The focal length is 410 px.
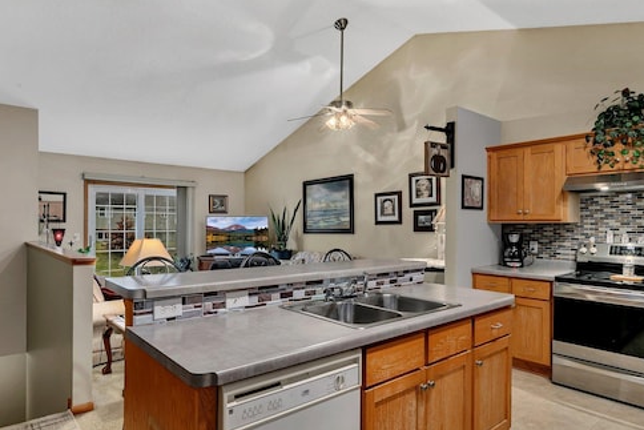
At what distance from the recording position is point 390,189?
5574 millimetres

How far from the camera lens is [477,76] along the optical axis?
480cm

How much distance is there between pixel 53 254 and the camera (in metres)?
3.17

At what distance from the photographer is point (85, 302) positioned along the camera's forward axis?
2.81 metres

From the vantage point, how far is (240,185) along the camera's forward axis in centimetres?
789

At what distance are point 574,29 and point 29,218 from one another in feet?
19.2

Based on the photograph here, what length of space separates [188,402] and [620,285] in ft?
11.1

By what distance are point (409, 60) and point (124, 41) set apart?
345cm

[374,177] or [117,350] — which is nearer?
[117,350]

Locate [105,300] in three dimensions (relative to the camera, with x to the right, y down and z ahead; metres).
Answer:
(-2.55, 1.00, 4.54)

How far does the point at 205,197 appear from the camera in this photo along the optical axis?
7325mm

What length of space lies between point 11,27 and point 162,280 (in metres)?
3.04

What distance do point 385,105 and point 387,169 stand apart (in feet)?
2.94

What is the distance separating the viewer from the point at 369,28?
16.1ft

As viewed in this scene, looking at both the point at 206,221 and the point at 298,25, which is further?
the point at 206,221

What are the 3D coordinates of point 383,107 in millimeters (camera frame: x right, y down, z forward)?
(833, -1478, 5732)

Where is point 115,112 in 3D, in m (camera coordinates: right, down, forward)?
(-2.64, -1.30, 4.99)

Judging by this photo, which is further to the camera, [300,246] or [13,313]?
[300,246]

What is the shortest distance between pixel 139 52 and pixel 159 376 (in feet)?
12.3

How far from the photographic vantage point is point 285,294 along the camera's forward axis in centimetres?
210

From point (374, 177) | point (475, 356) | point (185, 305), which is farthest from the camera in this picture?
point (374, 177)

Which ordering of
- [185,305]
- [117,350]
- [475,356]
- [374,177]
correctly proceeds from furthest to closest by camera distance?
[374,177]
[117,350]
[475,356]
[185,305]

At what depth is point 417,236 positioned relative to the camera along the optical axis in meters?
5.25
